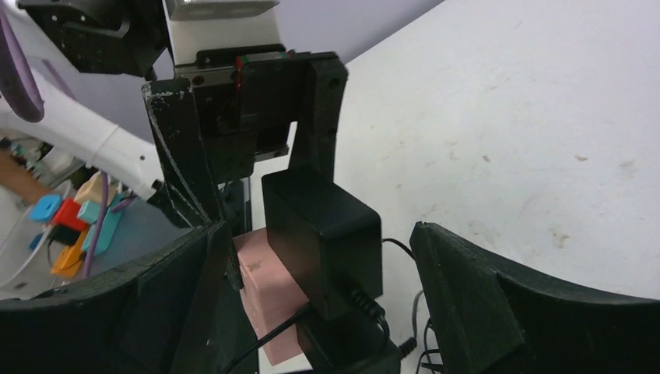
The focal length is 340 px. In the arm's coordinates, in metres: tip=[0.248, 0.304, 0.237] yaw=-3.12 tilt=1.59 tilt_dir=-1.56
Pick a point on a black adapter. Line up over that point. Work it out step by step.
Black adapter: pixel (321, 224)
Going straight down, the gripper lands at: (320, 227)
Offset right in the image ≈ 0.006 m
Offset up in the image ≈ -0.006 m
Image right, in the arm's axes = (cos(yaw), sin(yaw)) = (cos(-3.12), sin(-3.12)) = (-1.000, -0.022)
Image up, in the arm's axes = (-sin(yaw), cos(yaw)) = (0.022, -1.000)
Move = offset right * image right + offset up * image up = 0.006 * (-1.000, -0.022) + (-0.006) * (0.022, -1.000) = (-0.006, 0.006) m
New position = tip + move = (0.248, 0.304) + (-0.006, 0.006) = (0.242, 0.310) m
Distance to move = sqrt((-0.006)^2 + 0.006^2) = 0.008 m
Lined up to begin with (within 0.02 m)? 0.008 < 0.02, so yes
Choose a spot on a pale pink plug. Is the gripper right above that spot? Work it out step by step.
Pale pink plug: pixel (273, 298)
Going straight down, the gripper lands at: (320, 227)
Offset right in the image ≈ -0.043 m
Offset up in the image ≈ -0.013 m
Image right, in the arm's axes = (cos(yaw), sin(yaw)) = (cos(-3.12), sin(-3.12)) = (-1.000, -0.022)
Image up, in the arm's axes = (-sin(yaw), cos(yaw)) = (0.022, -1.000)
Move = offset right * image right + offset up * image up = -0.043 * (-1.000, -0.022) + (-0.013) * (0.022, -1.000) = (0.043, 0.014) m
New position = tip + move = (0.248, 0.304) + (0.043, 0.014) = (0.291, 0.318) m
Distance to move = sqrt(0.043^2 + 0.014^2) = 0.045 m
Lined up (within 0.02 m)? 0.045 >= 0.02, so no
